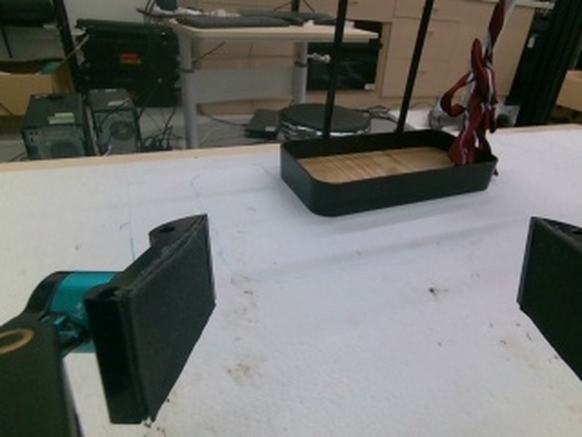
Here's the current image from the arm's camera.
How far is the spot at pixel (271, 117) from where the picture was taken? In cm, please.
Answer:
around 250.3 cm
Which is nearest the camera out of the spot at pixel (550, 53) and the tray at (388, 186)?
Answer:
the tray at (388, 186)
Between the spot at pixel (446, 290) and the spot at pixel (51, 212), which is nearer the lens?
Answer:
the spot at pixel (446, 290)
